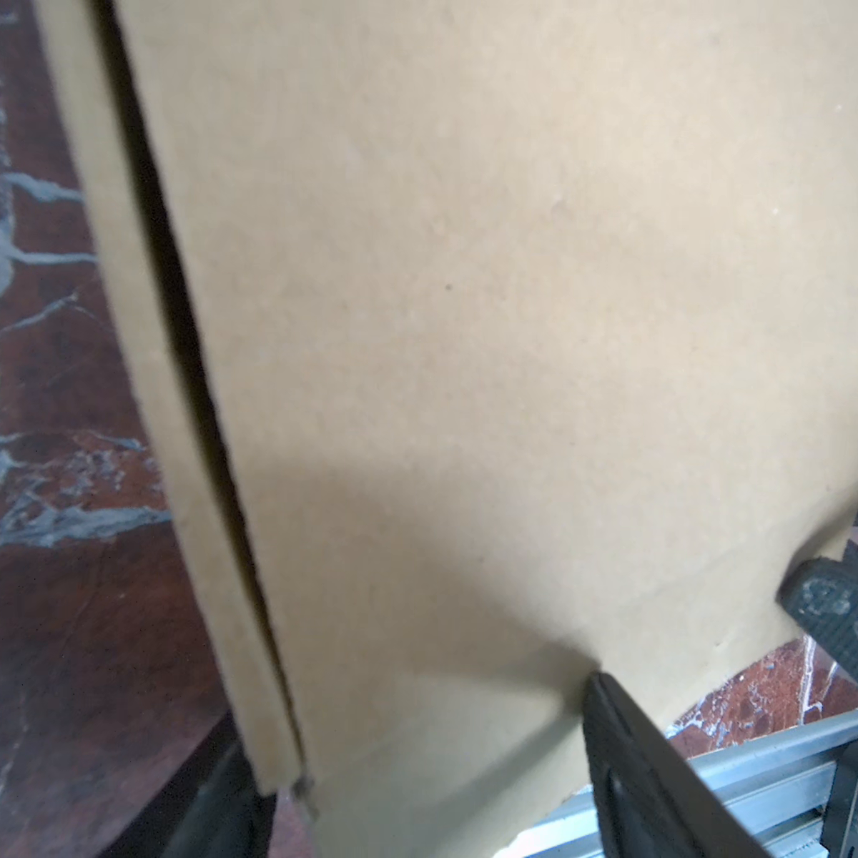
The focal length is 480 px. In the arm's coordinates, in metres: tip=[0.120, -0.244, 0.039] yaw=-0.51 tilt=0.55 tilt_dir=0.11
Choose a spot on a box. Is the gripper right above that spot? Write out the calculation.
Box: pixel (494, 333)
Where the gripper would land: (430, 705)
Error right in the picture: about 0.000 m
Error up in the picture: about 0.067 m
Picture right, in the arm's axes = (cos(yaw), sin(yaw)) = (cos(-0.51), sin(-0.51)) = (0.873, -0.488)
Picture up, in the arm's axes = (-sin(yaw), cos(yaw)) = (0.488, 0.873)
Move = error right * picture right + error up * picture up = 0.000 * (0.873, -0.488) + 0.067 * (0.488, 0.873) = (0.033, 0.058) m
Goal = tip + move = (0.120, -0.244) + (0.033, 0.058) = (0.153, -0.186) m
Length of the move = sqrt(0.033^2 + 0.058^2) = 0.067 m
Lined up (within 0.02 m)? 0.067 >= 0.02, so no
